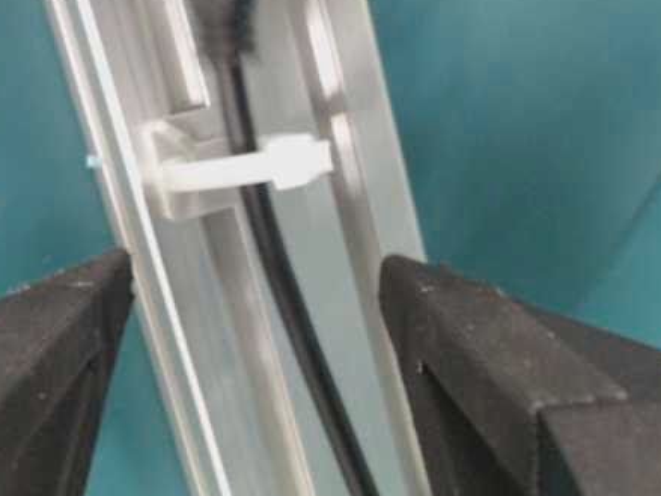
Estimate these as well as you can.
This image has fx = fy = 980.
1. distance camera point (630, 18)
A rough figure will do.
about 274 mm
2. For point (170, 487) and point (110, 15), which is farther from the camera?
point (170, 487)
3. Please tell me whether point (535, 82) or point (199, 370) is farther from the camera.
point (535, 82)
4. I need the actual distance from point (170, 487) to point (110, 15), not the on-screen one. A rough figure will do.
about 110 mm
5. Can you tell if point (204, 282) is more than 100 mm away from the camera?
yes
